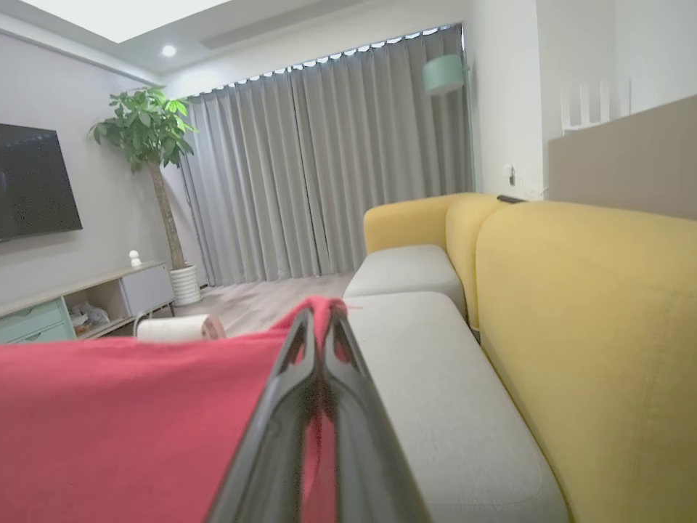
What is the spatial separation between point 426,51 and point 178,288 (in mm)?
3070

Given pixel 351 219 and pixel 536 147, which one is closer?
pixel 536 147

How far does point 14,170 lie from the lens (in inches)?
80.63

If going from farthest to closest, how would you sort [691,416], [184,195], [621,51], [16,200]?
[184,195] → [16,200] → [621,51] → [691,416]

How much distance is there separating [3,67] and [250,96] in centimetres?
198.4

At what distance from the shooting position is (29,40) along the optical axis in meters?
2.335

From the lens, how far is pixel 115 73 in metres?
3.140

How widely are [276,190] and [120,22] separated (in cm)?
182.2

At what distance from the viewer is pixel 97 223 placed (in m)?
2.696

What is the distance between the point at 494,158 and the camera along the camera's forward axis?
2445 mm

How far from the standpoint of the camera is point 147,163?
10.387ft

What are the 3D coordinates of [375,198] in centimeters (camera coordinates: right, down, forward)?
(25.9, -61.1, 359.7)

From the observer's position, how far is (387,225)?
109.20 inches

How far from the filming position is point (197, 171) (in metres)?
3.877

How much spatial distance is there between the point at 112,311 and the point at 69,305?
0.960 feet

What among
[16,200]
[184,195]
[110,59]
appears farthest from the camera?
[184,195]

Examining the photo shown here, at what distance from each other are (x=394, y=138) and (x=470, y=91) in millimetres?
715

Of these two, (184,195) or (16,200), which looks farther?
(184,195)

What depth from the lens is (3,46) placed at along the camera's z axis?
7.129 feet

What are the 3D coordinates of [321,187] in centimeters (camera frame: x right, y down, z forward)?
(-28.2, -74.3, 367.5)

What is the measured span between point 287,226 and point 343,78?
149.7 centimetres

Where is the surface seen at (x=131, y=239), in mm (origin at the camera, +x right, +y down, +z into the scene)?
(-1915, -201, 3016)

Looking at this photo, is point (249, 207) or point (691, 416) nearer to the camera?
point (691, 416)
